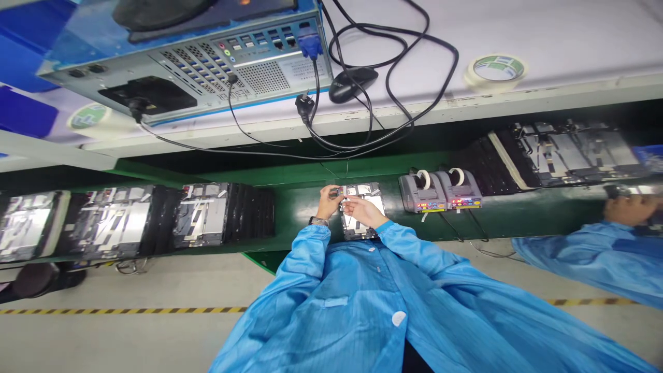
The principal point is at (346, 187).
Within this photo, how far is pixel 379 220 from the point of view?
17.49 inches

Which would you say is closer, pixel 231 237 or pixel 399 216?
pixel 231 237

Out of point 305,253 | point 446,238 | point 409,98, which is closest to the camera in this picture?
point 409,98

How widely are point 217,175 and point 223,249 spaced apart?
0.390 meters

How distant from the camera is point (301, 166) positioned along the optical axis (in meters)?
0.758

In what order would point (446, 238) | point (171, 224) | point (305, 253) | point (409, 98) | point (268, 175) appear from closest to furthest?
point (409, 98) → point (305, 253) → point (171, 224) → point (446, 238) → point (268, 175)

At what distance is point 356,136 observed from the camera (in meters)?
0.347

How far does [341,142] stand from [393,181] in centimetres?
43.7

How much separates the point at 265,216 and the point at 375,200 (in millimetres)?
461

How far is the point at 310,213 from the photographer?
2.422ft

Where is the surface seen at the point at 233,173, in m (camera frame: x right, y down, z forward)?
(-0.506, -0.084, 0.725)

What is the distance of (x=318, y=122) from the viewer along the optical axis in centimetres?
32.1

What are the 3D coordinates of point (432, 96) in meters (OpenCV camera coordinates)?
(0.160, -0.225, 0.301)

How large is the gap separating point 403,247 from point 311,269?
0.230 m

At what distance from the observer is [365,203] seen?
472mm

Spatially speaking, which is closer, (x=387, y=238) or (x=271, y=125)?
(x=271, y=125)

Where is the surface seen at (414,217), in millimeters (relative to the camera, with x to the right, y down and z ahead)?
(280, 161, 669)

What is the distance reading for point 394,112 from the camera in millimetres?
304

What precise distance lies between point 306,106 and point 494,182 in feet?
2.047

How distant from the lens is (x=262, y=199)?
0.664 m

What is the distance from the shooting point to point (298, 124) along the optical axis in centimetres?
32.4

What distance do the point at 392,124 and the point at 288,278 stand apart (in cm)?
48.9

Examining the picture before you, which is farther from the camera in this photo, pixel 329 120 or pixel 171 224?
pixel 171 224
